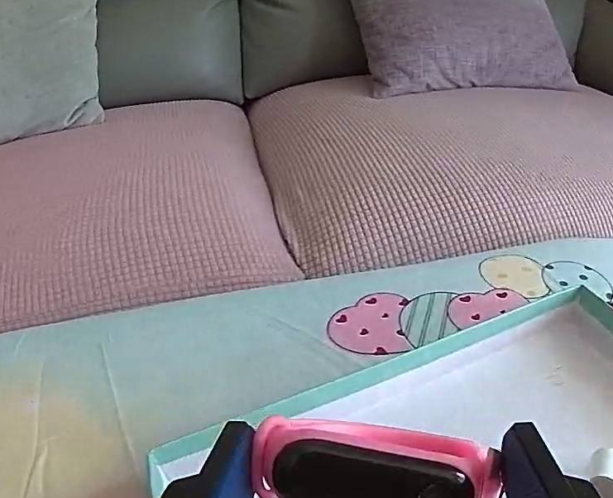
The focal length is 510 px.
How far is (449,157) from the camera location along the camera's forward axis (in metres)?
0.542

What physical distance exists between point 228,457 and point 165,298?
32.1 cm

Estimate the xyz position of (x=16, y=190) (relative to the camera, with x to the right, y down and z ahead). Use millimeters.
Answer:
(-346, -76, 534)

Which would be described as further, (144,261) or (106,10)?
(106,10)

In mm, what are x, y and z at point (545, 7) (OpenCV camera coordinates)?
(430, -471, 809)

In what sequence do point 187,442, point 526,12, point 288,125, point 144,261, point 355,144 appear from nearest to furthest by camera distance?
point 187,442 → point 144,261 → point 355,144 → point 288,125 → point 526,12

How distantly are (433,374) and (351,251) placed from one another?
19.2cm

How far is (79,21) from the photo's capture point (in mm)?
701

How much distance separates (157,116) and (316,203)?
1.193ft

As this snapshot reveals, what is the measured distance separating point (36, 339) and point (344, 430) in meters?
0.313

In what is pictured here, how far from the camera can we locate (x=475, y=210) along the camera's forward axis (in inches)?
18.66

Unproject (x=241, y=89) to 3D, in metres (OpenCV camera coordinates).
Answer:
(-0.122, -0.290, 0.892)

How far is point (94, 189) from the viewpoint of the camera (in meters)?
0.529

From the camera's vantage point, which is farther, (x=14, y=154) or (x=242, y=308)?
(x=14, y=154)

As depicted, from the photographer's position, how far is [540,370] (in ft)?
0.929

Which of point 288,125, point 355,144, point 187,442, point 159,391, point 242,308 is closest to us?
point 187,442

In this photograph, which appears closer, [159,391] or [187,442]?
[187,442]

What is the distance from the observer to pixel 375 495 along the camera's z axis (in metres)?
0.099

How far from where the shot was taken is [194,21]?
82.7 cm

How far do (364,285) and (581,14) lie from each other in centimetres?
99.9

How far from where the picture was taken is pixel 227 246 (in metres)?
0.453

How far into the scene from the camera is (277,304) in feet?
1.170

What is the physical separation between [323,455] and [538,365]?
0.236 metres
